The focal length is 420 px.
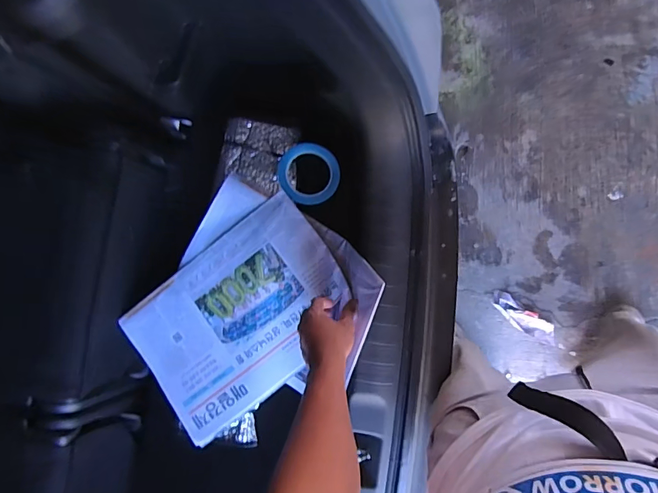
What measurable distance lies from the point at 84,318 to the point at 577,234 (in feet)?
4.138

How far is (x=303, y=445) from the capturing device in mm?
444

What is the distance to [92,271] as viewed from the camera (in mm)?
712

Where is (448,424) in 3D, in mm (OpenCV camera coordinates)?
(155, 229, 533)

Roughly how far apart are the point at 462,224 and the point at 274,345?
2.557 feet

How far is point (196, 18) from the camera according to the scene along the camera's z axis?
707 millimetres

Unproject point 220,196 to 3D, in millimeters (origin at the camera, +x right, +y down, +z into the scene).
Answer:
(-197, -92, 785)

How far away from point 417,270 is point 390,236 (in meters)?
0.072

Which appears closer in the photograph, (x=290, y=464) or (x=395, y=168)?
(x=290, y=464)

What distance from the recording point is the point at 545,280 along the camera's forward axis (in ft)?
4.043

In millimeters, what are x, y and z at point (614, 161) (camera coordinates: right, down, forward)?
(871, -259, 1229)

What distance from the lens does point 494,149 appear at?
130.6cm

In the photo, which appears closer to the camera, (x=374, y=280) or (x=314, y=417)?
(x=314, y=417)

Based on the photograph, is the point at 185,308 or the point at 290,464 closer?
the point at 290,464

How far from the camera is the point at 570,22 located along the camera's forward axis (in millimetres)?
1306

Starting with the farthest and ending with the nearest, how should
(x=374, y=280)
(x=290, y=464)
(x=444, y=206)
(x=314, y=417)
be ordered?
(x=444, y=206)
(x=374, y=280)
(x=314, y=417)
(x=290, y=464)

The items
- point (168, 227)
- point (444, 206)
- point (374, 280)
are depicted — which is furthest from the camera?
point (168, 227)

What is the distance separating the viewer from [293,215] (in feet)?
2.511

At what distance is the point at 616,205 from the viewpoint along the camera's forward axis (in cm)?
120.8

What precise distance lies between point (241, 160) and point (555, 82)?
107.5cm

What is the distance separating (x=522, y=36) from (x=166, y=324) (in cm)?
134.8

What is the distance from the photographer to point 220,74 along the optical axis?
83.5cm

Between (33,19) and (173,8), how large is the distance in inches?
7.85
